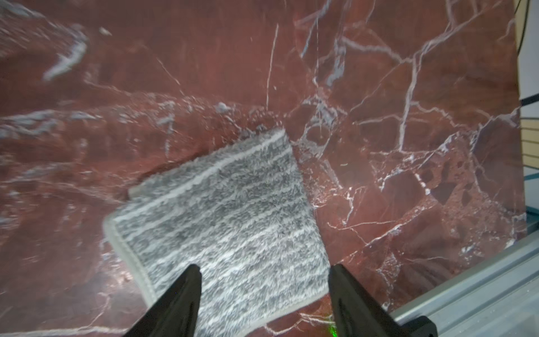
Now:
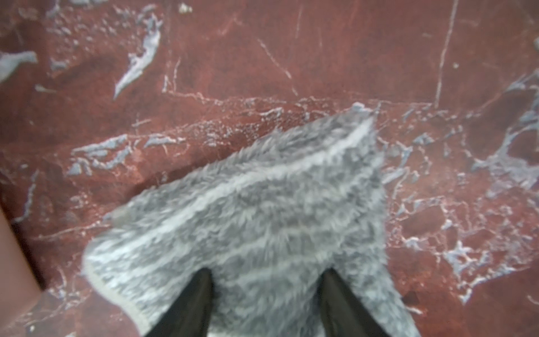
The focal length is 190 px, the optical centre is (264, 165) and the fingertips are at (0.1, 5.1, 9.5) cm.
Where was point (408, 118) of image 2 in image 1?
[252, 115]
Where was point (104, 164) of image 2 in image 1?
[30, 131]
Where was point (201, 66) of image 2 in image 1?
[116, 70]
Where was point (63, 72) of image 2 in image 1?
[1, 60]
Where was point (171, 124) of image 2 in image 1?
[91, 105]
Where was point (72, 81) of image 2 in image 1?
[7, 67]
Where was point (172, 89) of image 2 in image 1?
[93, 82]
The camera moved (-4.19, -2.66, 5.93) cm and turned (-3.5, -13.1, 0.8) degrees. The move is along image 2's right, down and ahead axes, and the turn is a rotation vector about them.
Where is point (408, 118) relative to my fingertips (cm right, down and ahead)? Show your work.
In image 1: (252, 115)
Lens distortion: small
Corrected for the turn = (252, 115) rotated by (3.5, 13.1, -0.8) degrees = (295, 102)
Parallax in x = 295 - 408 = -113 px
Pixels from centre = 295 - 264 = 31 px
Depth = (focal length × move right - pixels from centre × move ahead) / parallax = (190 × (-4.19) - 31 × 5.93) / (-113) = (-796.1 - 183.83) / (-113) = -979.93 / (-113) = 8.7 cm
Right of the camera = (x - centre x) × depth / focal length = (408 - 264) × 8.7 / 190 = 6.6 cm
Down from the camera = (y - centre y) × depth / focal length = (118 - 165) × 8.7 / 190 = -2.2 cm
From the fingertips = (right, down, depth) - fingertips = (6.6, -2.2, 8.7) - (0.1, 5.1, 9.5) = (6.5, -7.3, -0.8) cm
Would closing now pinch that exact spot? no
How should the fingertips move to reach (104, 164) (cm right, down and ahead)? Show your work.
In image 1: (30, 131)
Lens distortion: small, but non-square pixels can throw off triangulation
Depth by eye ≈ 9.2 cm
Right of the camera = (x - centre x) × depth / focal length = (104 - 264) × 9.2 / 190 = -7.7 cm
Down from the camera = (y - centre y) × depth / focal length = (164 - 165) × 9.2 / 190 = 0.0 cm
From the fingertips = (right, down, depth) - fingertips = (-7.7, 0.0, 9.2) - (0.1, 5.1, 9.5) = (-7.8, -5.1, -0.3) cm
Would closing now pinch that exact spot? no
